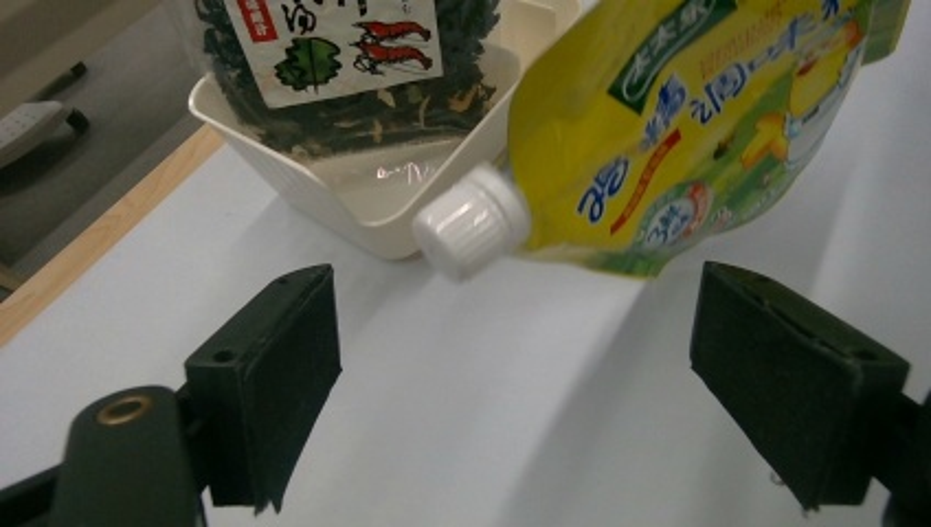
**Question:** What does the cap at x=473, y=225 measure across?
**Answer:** 0.024m

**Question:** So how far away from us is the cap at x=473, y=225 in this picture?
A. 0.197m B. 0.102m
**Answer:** B.

